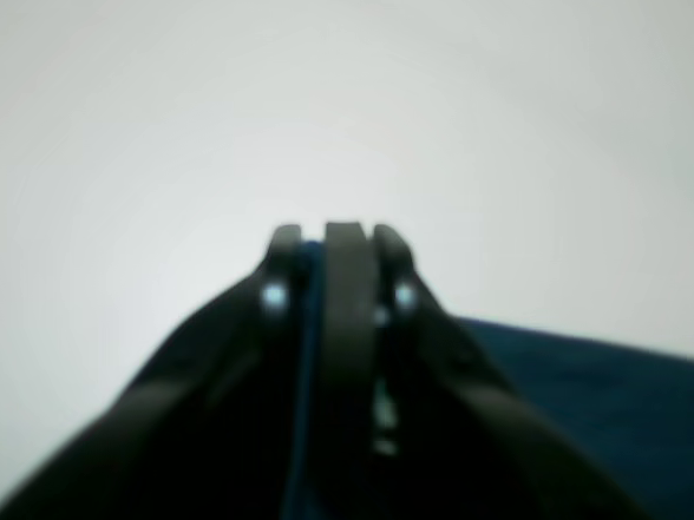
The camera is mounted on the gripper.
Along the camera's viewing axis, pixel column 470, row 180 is 19.7 cm out.
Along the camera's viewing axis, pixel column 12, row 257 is 16.9 cm out.
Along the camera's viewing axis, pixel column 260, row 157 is 19.2 cm out.
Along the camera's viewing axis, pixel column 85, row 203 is 17.9 cm out.
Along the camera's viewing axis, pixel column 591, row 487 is 6.6 cm out.
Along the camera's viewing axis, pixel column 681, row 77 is 22.4 cm out.
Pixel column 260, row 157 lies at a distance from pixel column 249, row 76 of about 2.9 cm.
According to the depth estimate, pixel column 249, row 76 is 20.3 cm from the camera.
